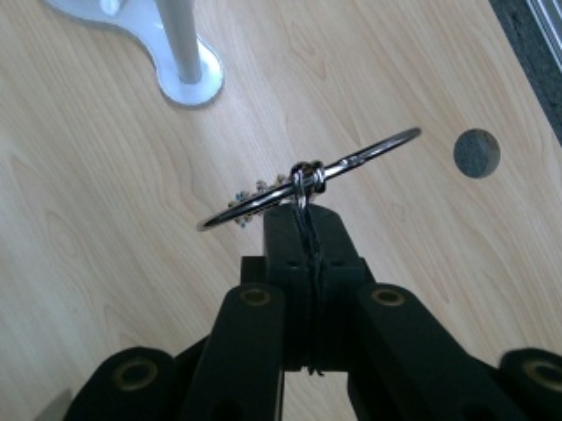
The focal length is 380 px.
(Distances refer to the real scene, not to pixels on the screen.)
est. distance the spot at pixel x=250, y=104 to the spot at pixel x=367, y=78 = 12 cm
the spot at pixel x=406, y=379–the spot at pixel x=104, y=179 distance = 33 cm
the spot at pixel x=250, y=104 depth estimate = 35 cm
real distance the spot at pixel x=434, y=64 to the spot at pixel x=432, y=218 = 15 cm
